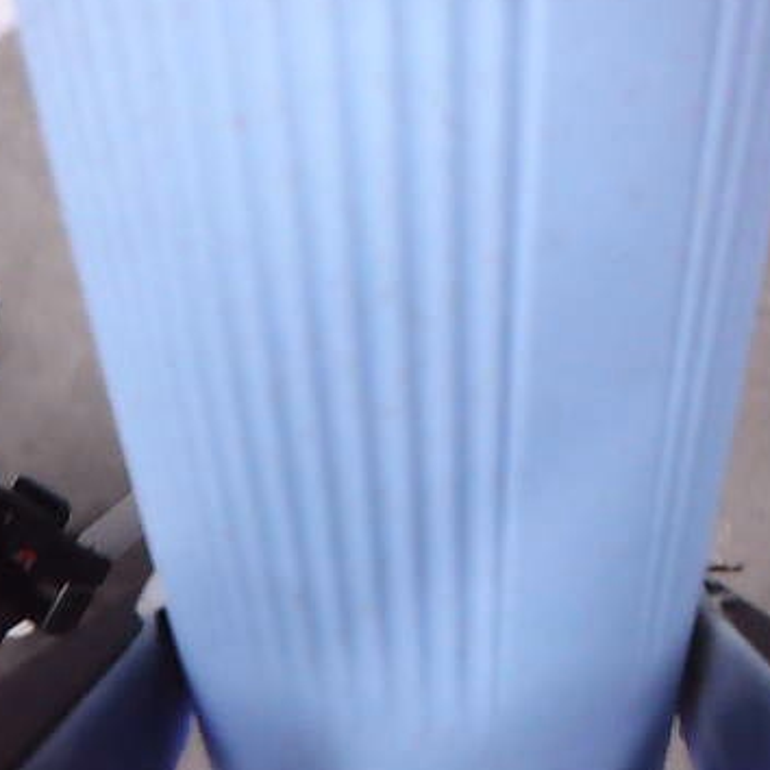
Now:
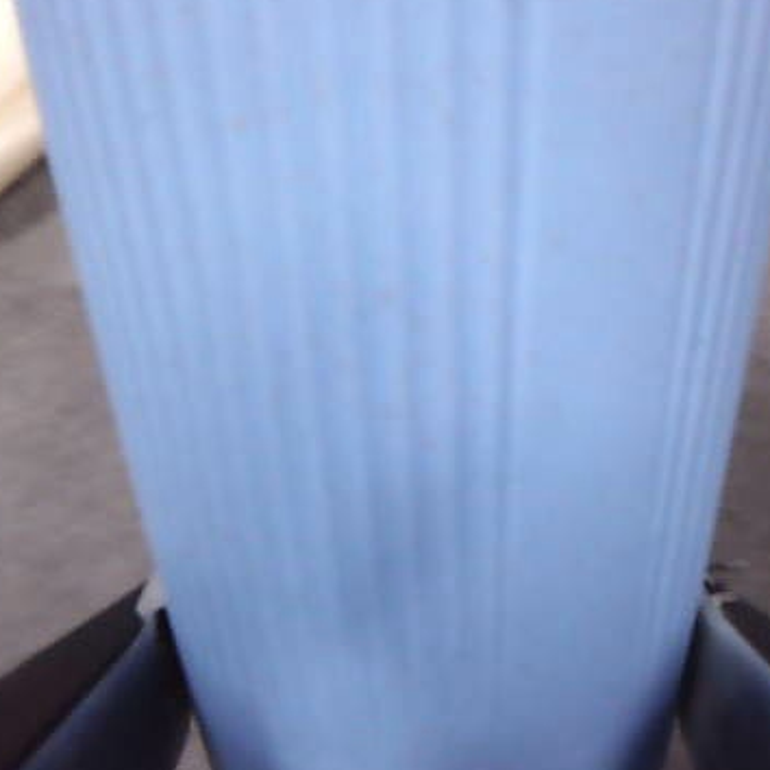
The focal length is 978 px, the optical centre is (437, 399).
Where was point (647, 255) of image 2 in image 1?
moved
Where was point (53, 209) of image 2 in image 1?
hidden
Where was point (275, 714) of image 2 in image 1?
moved
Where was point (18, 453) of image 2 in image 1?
hidden
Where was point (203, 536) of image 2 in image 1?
moved
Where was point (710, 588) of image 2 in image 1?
on the gripper
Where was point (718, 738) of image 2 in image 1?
on the gripper
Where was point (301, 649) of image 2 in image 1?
moved
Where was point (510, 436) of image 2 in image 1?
moved
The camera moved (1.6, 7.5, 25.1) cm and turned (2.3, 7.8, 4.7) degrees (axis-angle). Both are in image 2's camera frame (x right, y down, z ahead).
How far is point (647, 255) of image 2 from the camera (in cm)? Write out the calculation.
In image 1: it moved, so can't triangulate
Depth ~ 7.2 cm
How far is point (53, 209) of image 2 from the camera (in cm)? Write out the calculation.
In image 1: hidden, so can't triangulate
Depth ~ 29.3 cm
